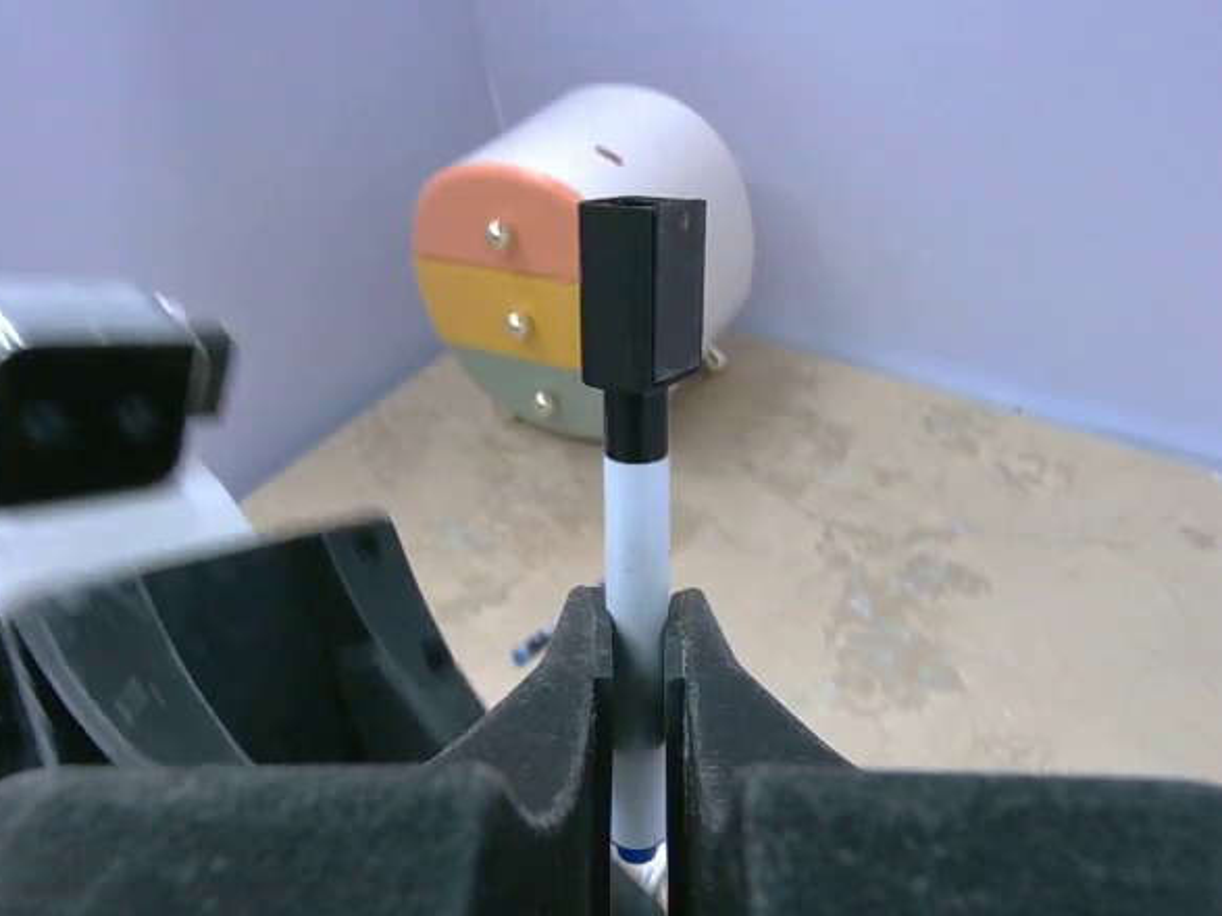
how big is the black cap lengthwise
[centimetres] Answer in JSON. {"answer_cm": 2.2}
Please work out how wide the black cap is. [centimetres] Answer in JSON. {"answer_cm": 1.5}
